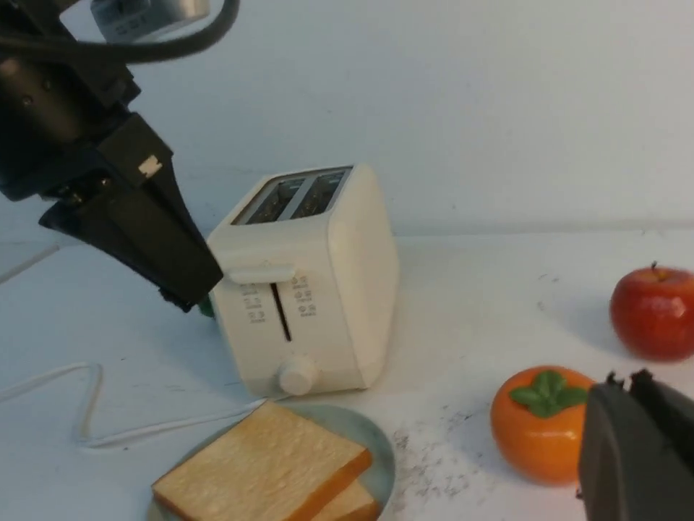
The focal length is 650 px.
depth from camera for point x=523, y=462 The depth is 43.8cm.
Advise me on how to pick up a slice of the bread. Grip it gently by the edges.
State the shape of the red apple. Roughly round.
What's the camera depth reading for point x=212, y=333? Depth: 75.6cm.
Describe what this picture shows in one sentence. A white toaster stands on a white surface near a plate of sliced bread, an orange fruit with green leaves and a red apple, with black robotic parts at the edges of the view.
depth of point x=241, y=285 Close to 54.2cm.
What depth does the camera see the persimmon at x=537, y=424 at? Close to 43.2cm.
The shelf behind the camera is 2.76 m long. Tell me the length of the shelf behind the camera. The shelf behind the camera is 2.76 m long.
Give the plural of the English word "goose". Geese.
